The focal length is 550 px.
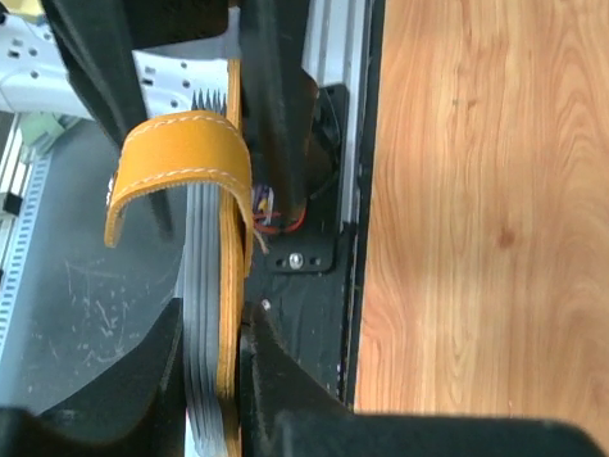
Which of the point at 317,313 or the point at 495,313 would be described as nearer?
the point at 495,313

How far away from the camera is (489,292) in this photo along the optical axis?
44.4 cm

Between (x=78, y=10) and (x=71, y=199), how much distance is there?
62.9 cm

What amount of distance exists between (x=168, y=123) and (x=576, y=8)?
49.0 centimetres

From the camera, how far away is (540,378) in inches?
16.05

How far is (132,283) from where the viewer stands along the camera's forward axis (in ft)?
1.991

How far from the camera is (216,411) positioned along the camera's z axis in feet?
0.378

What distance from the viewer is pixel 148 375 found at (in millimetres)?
89

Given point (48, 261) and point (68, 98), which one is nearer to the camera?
point (68, 98)

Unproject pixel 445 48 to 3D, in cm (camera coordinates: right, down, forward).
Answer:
(13.1, -16.9, 53.9)

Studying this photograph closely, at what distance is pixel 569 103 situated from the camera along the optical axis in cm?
47.0

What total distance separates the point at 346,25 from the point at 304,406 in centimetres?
57.9

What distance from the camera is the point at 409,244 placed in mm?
485

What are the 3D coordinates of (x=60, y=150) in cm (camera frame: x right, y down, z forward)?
(-34.7, -11.1, 75.2)

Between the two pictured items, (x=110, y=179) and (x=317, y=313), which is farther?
(x=110, y=179)

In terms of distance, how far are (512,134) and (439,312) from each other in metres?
0.162

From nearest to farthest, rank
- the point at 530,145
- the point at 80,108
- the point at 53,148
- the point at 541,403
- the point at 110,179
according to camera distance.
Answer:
1. the point at 541,403
2. the point at 80,108
3. the point at 530,145
4. the point at 110,179
5. the point at 53,148

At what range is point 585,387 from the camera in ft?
1.295

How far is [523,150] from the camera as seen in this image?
1.549 ft

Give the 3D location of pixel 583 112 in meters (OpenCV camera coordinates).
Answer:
(0.219, -0.091, 0.463)

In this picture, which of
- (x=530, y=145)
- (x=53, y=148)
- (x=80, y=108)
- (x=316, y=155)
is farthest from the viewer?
(x=53, y=148)

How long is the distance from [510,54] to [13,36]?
1.364 feet

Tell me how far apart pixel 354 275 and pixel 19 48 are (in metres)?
0.332
